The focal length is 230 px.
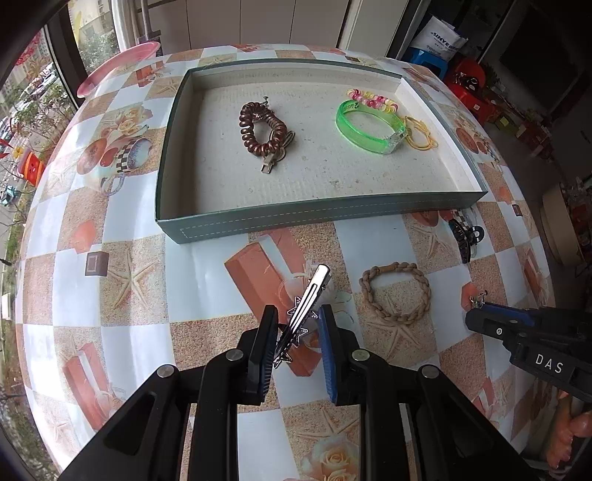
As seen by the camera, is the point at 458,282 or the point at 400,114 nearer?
the point at 458,282

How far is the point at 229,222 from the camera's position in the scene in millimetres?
133

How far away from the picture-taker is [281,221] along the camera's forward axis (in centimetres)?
14.9

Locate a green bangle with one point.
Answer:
(370, 126)

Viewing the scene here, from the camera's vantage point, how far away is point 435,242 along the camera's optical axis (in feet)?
0.585

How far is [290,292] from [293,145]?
127 mm

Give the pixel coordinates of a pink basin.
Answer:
(116, 60)

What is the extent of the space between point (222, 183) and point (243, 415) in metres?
0.168

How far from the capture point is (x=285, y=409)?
0.399 ft

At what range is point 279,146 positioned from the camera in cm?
17.3

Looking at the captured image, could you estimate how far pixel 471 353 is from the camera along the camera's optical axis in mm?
148

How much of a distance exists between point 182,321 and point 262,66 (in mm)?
276

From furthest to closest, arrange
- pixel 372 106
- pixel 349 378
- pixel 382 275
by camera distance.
pixel 372 106, pixel 382 275, pixel 349 378

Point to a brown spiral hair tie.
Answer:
(263, 130)

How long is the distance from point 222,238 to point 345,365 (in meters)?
0.118

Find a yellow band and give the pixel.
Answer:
(422, 137)

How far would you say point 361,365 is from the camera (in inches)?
2.77

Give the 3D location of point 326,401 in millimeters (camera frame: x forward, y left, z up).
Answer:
(127, -19, -98)

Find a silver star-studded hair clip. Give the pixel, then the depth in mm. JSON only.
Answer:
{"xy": [309, 296], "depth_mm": 123}

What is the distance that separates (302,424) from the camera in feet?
0.391

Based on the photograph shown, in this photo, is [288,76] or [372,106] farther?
[288,76]

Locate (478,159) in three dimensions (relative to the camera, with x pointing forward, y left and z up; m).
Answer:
(0.241, -0.271, 0.140)

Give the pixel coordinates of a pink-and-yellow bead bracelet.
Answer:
(374, 100)
